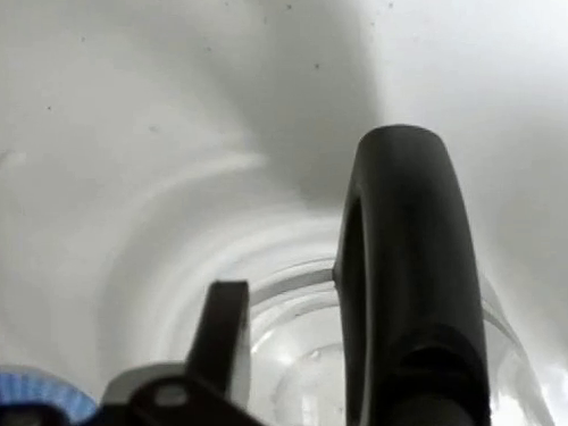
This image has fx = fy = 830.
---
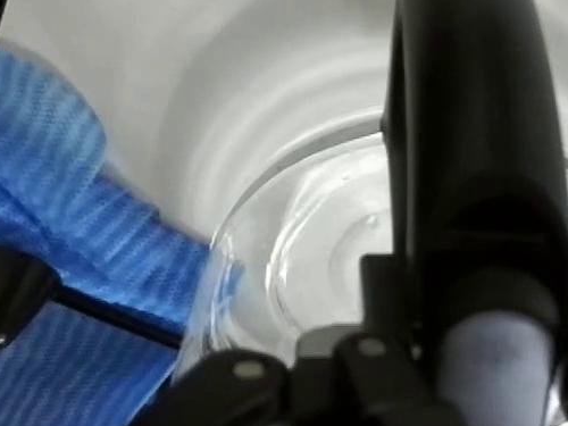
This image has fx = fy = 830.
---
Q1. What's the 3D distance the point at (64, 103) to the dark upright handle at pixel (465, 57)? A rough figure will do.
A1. About 154 mm

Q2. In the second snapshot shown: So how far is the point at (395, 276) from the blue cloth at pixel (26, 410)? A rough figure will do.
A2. About 218 mm

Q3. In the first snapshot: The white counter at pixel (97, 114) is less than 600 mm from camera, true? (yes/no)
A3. Yes

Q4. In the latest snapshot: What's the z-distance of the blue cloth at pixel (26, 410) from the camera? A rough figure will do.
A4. About 324 mm

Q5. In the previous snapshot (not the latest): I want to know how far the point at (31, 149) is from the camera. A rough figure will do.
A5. About 303 mm

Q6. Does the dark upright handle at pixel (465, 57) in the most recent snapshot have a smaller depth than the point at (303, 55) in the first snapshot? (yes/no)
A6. Yes

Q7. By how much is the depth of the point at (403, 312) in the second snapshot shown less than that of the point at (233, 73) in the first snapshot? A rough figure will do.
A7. 146 mm

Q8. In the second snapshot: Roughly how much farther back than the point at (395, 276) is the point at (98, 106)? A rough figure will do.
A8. About 123 mm

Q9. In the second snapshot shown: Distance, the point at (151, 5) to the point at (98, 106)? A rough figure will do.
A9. About 41 mm

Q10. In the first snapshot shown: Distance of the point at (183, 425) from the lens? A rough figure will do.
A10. About 109 mm

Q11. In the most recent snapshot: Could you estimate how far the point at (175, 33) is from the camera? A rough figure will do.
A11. About 259 mm

